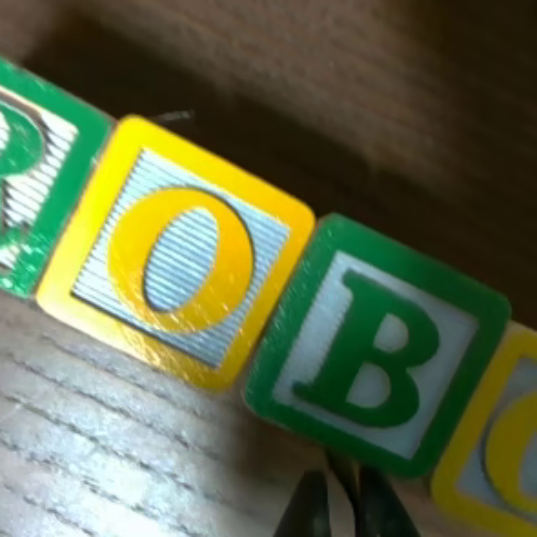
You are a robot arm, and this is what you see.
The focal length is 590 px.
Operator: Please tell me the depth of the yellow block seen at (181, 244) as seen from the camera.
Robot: about 81 millimeters
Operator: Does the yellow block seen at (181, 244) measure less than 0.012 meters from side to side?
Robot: no
